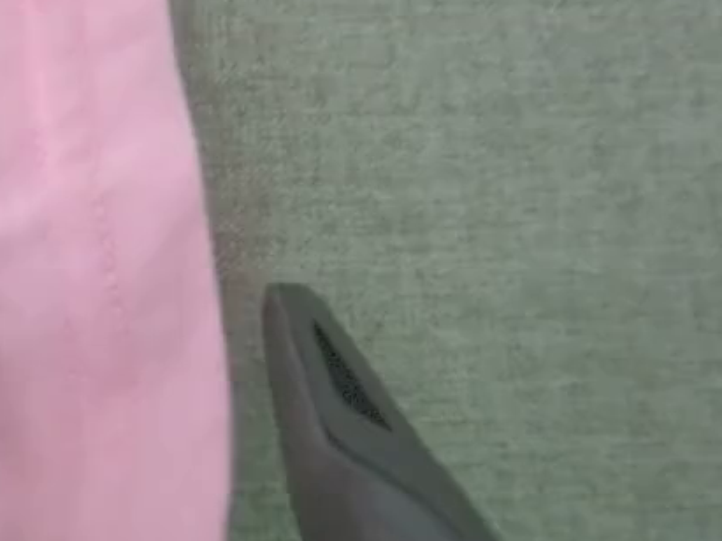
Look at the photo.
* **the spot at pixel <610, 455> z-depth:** 4.8 in
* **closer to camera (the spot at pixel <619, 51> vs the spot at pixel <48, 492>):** the spot at pixel <48, 492>
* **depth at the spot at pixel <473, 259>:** 4.8 in
